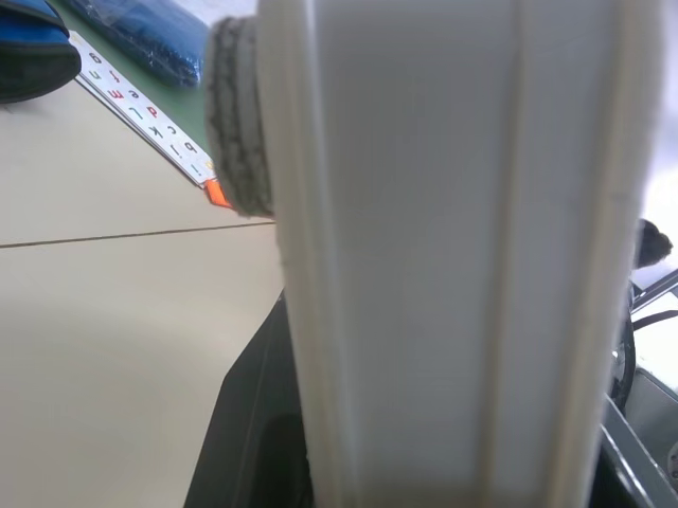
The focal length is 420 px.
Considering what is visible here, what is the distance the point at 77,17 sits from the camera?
0.446m

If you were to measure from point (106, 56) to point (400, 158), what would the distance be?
49.7cm

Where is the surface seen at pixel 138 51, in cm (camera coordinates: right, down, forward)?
(-22.0, -22.5, 45.2)

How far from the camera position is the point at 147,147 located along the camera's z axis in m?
0.381

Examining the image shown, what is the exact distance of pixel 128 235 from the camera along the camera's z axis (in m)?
0.298

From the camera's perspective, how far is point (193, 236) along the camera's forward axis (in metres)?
0.347

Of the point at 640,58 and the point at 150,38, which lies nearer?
the point at 640,58

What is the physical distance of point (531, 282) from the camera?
46 millimetres

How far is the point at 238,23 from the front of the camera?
4.7cm

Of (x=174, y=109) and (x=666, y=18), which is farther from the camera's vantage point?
(x=174, y=109)

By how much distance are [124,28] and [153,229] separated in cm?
27.2

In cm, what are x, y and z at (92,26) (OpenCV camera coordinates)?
(-26.9, -25.2, 45.0)

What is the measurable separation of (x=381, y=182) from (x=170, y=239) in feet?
1.025

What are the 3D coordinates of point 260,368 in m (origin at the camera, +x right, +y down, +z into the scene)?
(-0.012, 0.017, 0.062)

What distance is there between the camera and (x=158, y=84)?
46.0cm

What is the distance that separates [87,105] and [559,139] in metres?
0.415

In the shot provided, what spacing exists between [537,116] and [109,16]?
533 mm

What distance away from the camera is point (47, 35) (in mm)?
290

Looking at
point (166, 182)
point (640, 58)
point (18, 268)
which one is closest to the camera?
point (640, 58)

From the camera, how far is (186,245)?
335 mm

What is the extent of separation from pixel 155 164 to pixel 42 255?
0.158 m

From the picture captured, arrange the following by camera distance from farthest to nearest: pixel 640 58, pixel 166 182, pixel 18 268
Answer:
pixel 166 182 → pixel 18 268 → pixel 640 58
